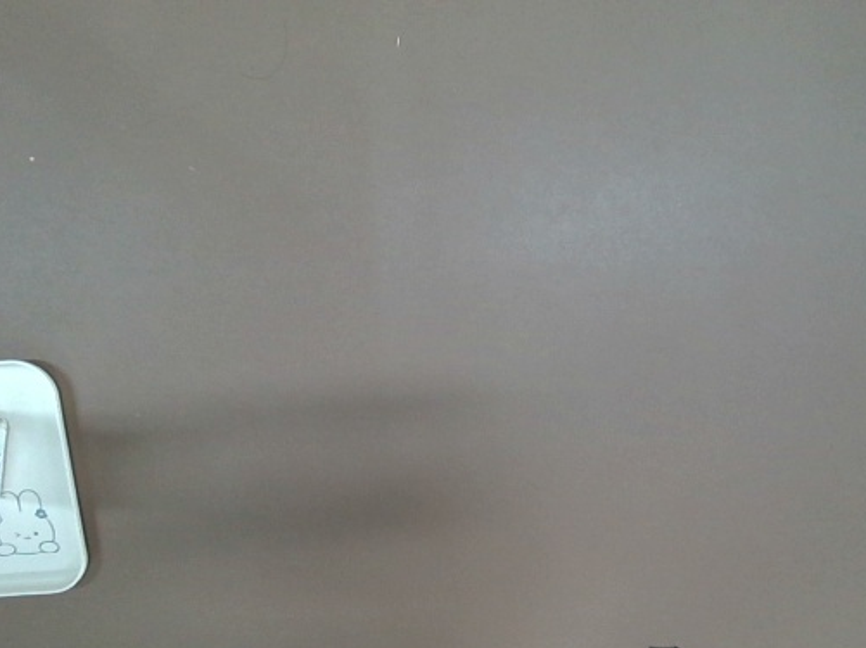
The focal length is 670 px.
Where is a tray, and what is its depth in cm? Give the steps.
Position in the image: (16, 545)
Edge pixels: (12, 362), (12, 595)
Size in the image = 595 - 362 = 233 px
Physical size ≈ 22.3 cm
Distance from the camera = focal length * physical size / size in the image = 670 * 22.3 / 233 = 64.1 cm
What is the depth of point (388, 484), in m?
0.624
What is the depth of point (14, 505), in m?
0.616
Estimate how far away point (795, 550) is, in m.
0.641
